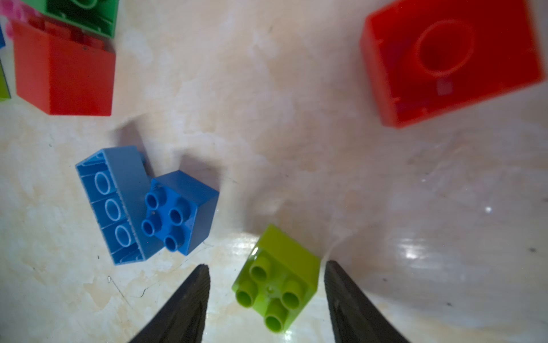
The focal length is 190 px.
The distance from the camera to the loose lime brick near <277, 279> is 8.9 cm.
